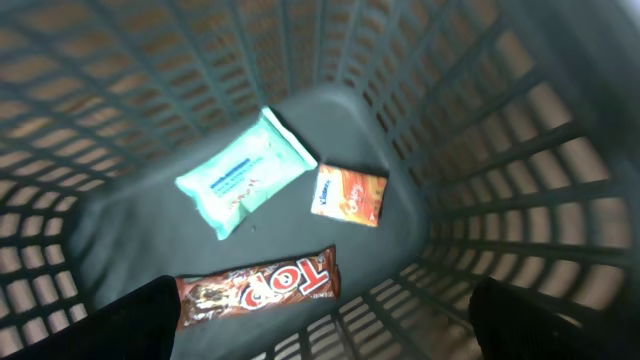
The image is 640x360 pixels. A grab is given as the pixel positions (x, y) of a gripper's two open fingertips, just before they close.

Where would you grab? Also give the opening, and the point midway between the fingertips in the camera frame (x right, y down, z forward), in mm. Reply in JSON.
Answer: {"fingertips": [[342, 229], [354, 165]], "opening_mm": 73, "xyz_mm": [29, 19, 362]}

